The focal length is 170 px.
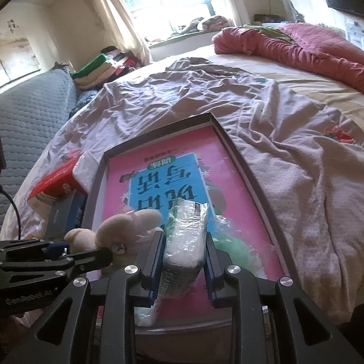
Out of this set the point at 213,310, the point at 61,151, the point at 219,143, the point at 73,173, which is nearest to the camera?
the point at 213,310

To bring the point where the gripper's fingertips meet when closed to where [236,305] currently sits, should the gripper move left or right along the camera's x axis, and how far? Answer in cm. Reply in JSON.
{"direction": "right", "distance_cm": 1.9}

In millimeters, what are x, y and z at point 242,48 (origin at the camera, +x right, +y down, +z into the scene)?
(334, -760, 713)

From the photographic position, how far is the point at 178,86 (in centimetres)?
53.3

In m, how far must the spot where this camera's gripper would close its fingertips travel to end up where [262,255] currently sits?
0.081

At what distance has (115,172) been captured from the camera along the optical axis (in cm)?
30.2

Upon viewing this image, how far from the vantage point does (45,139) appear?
2.748 ft

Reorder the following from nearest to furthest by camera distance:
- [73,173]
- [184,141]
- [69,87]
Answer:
[73,173] → [184,141] → [69,87]

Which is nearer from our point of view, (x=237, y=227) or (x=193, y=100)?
(x=237, y=227)

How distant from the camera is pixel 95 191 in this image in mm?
256

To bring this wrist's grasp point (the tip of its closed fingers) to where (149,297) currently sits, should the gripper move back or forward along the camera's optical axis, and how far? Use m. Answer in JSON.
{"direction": "back", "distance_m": 0.065}

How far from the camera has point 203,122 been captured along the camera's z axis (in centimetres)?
30.1

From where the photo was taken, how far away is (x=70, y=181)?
228mm

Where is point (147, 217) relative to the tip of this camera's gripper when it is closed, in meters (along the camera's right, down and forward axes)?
(-0.035, -0.011, 0.030)

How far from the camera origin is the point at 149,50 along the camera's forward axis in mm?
1938

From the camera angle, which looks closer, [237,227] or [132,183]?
[237,227]

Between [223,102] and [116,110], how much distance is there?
0.392 meters

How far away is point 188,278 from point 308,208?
149 millimetres

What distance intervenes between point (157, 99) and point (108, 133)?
0.616 ft

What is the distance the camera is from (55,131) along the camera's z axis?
951 millimetres

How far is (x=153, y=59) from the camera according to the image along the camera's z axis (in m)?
2.214

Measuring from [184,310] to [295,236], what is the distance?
0.127 meters

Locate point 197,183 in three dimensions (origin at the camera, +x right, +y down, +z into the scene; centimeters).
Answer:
(2.0, 0.3, 22.7)

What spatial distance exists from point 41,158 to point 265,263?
1003 millimetres

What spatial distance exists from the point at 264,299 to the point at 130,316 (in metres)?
0.059

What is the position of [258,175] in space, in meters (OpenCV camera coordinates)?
(0.090, -0.008, 0.188)

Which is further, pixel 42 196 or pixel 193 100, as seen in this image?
pixel 193 100
